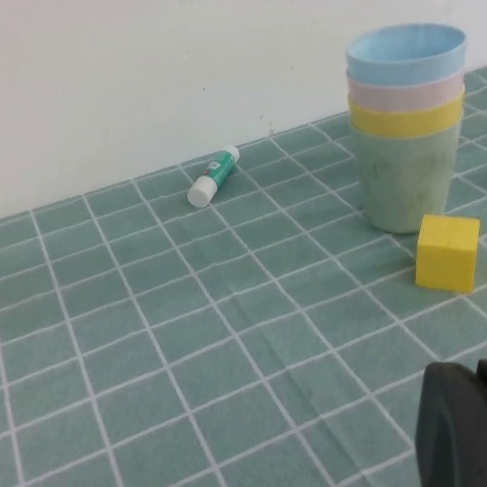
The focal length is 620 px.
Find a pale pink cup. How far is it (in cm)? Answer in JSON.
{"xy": [430, 95], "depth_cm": 39.2}
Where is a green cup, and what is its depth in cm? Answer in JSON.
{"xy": [406, 172], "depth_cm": 42.3}
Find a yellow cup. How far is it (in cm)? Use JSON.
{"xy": [384, 124], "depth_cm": 40.4}
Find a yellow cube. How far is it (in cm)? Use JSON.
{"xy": [448, 238], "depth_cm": 40.2}
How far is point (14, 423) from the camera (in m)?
0.372
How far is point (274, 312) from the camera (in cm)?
42.0
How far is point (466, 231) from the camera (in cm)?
40.6
